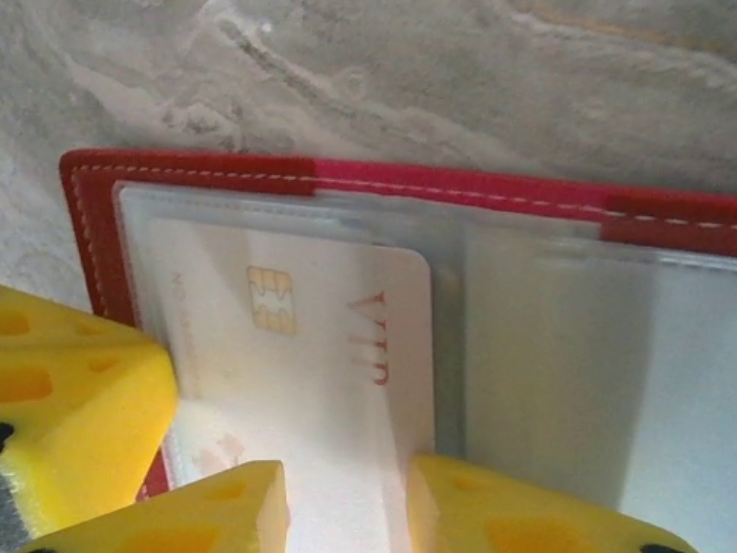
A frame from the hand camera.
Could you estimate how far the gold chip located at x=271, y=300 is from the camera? Close to 9.8cm.
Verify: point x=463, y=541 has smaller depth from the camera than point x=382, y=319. yes
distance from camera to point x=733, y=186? Around 6.5cm.
